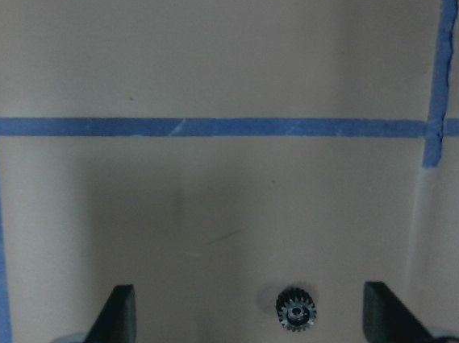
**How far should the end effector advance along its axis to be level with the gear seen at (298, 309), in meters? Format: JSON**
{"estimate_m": 0.051}

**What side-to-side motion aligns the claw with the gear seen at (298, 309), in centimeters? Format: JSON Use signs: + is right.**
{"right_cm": 3.3}

